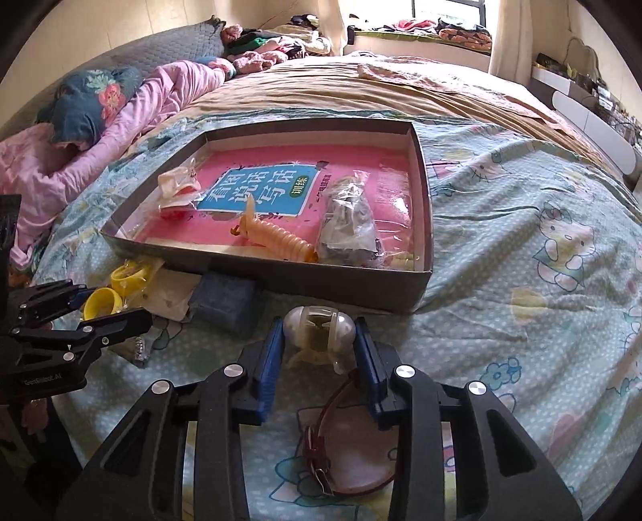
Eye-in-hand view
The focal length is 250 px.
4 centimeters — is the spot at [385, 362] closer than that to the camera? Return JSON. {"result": false}
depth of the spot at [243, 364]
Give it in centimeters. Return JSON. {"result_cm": 8.1}
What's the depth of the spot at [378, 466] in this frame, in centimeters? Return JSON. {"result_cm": 8.8}
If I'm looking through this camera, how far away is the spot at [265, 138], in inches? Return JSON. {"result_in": 12.0}
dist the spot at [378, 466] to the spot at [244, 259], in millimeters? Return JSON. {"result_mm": 132}
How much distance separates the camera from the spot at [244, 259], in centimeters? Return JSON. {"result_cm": 13.4}
